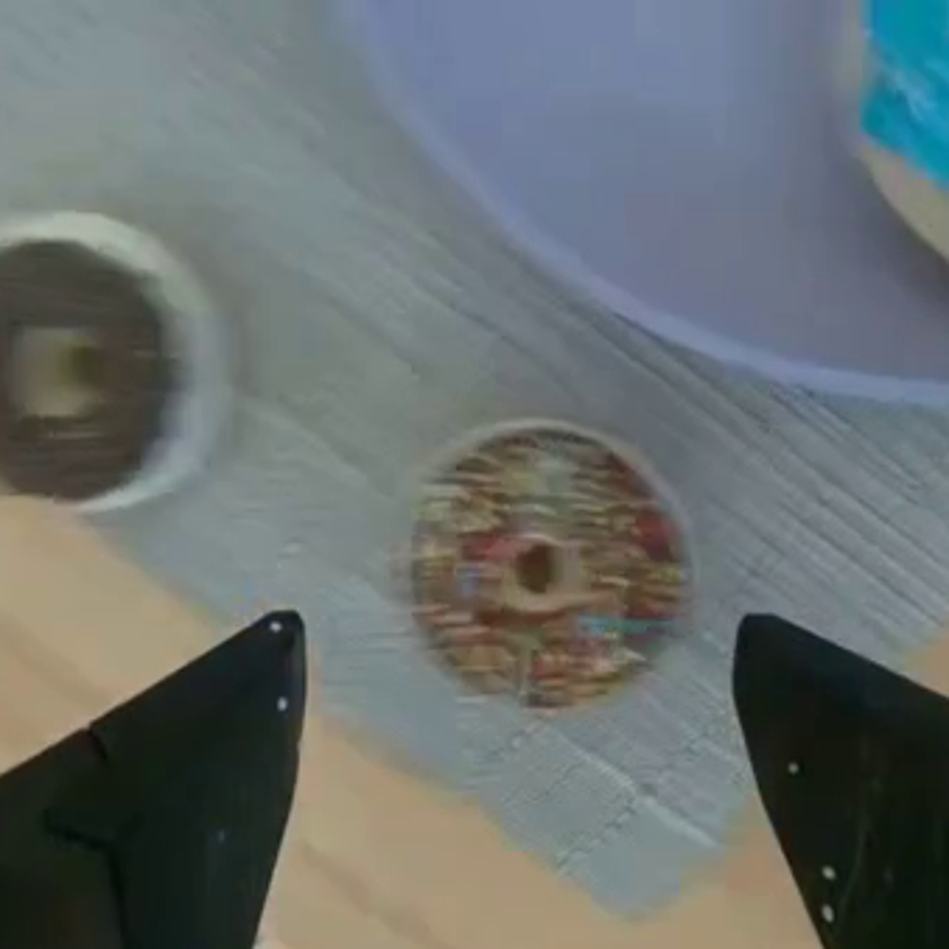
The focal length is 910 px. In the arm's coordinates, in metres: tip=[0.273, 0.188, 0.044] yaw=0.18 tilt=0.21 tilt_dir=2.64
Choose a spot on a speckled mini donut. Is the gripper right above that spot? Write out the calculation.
Speckled mini donut: at (547, 569)
Going straight down, the gripper lands at: (562, 561)
Offset right in the image ≈ -0.002 m
Offset up in the image ≈ -0.002 m
Image right, in the arm's axes = (cos(yaw), sin(yaw)) = (cos(0.18), sin(0.18)) = (0.984, 0.179)
Image up, in the arm's axes = (-sin(yaw), cos(yaw)) = (-0.179, 0.984)
Move = offset right * image right + offset up * image up = -0.002 * (0.984, 0.179) + (-0.002) * (-0.179, 0.984) = (-0.002, -0.002) m
Goal = tip + move = (0.273, 0.188) + (-0.002, -0.002) = (0.271, 0.186) m
Distance to move = sqrt((-0.002)^2 + (-0.002)^2) = 0.003 m
Lined up (within 0.02 m)? 0.003 < 0.02, so yes
